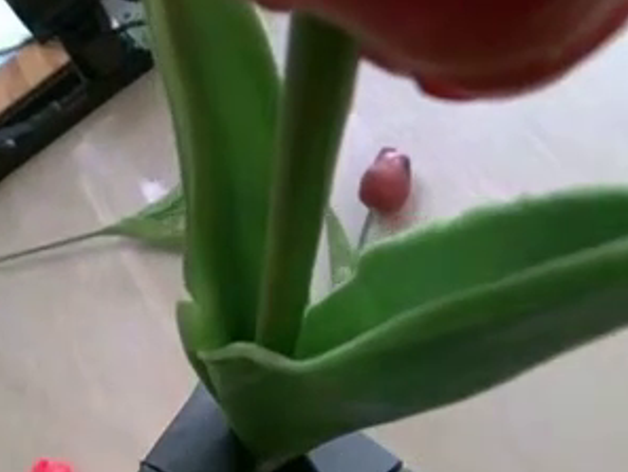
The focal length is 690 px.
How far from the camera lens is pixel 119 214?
1.910ft

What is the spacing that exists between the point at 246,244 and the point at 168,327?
0.432 m

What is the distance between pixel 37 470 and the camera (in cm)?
44.2

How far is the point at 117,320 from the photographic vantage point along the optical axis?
522mm

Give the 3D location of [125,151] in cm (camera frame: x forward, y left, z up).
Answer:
(62.4, 17.5, 7.8)

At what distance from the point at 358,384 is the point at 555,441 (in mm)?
353

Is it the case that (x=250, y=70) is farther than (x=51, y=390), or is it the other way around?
(x=51, y=390)

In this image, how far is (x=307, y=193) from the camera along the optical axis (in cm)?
8.0

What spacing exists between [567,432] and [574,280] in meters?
0.354

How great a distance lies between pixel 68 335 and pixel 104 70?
10.82 inches

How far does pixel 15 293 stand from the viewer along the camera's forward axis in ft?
1.873

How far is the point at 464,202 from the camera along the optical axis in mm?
494

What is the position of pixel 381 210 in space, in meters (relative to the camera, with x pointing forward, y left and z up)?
(0.504, -0.046, 0.017)

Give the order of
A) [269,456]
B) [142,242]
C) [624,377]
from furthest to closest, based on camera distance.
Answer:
[142,242], [624,377], [269,456]

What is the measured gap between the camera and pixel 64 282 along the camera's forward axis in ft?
1.841

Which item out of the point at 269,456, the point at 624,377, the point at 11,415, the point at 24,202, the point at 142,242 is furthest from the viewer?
the point at 24,202

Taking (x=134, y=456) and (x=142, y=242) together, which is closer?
(x=134, y=456)

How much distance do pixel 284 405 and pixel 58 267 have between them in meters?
0.537

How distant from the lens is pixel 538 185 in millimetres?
486

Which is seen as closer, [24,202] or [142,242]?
[142,242]

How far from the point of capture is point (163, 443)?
0.078 metres

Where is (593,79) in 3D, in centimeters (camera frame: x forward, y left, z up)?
(52.1, -18.9, 10.7)
